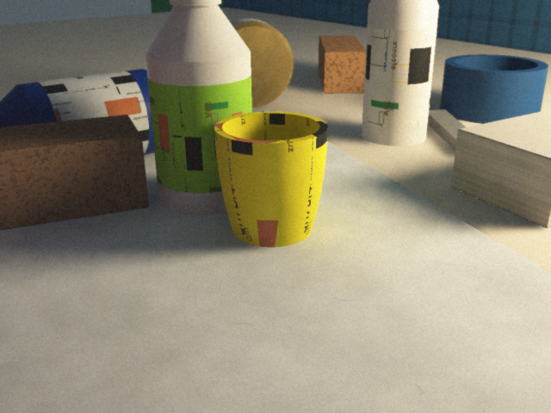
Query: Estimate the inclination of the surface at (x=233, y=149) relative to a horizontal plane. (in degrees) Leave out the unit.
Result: 89
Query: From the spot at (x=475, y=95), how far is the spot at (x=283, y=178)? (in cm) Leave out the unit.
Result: 31.2
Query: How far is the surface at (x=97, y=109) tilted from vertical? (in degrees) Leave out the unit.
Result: 27
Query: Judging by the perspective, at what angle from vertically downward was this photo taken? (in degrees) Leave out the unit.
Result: 66
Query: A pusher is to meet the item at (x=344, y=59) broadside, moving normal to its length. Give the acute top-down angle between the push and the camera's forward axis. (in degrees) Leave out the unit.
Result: 89
